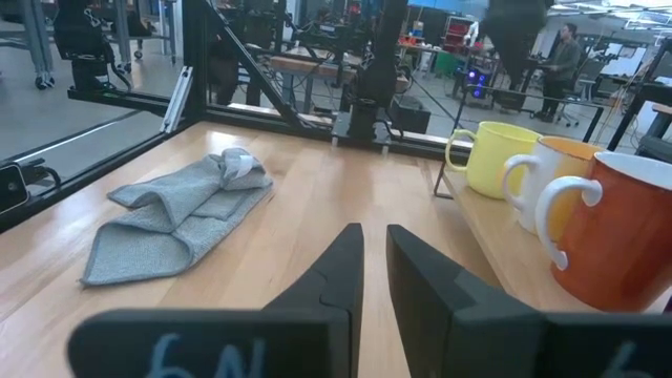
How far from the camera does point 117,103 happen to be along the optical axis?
75.3 centimetres

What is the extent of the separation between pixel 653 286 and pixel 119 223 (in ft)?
1.571

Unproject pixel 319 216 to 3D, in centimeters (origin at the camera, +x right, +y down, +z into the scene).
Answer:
(-2.1, 3.5, 45.1)

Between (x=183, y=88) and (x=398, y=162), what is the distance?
0.437 meters

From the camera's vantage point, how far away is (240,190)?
17.72 inches

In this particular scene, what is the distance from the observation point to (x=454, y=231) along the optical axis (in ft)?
1.538

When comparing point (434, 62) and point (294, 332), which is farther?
point (434, 62)

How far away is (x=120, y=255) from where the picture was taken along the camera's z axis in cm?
32.0

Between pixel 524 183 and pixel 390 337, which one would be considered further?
pixel 524 183

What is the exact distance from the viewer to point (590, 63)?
3209mm

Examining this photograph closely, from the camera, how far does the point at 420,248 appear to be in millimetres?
85

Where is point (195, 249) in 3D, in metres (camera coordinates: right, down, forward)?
(-0.137, 0.058, 0.333)

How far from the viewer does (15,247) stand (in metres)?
0.316

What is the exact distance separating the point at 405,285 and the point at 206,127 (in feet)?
2.269

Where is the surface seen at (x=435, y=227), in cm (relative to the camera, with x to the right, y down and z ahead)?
(13.8, 5.2, 47.5)

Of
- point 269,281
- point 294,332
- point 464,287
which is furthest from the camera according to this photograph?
point 269,281

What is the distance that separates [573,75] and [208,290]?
4.008m

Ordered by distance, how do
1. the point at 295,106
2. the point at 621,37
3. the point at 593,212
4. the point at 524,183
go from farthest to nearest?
the point at 621,37 → the point at 295,106 → the point at 524,183 → the point at 593,212

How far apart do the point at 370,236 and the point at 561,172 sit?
0.219 meters

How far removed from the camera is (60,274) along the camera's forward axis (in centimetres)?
29.6

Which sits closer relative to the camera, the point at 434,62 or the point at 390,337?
the point at 390,337

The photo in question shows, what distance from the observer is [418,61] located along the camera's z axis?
3226 millimetres

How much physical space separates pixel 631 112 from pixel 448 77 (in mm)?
1519
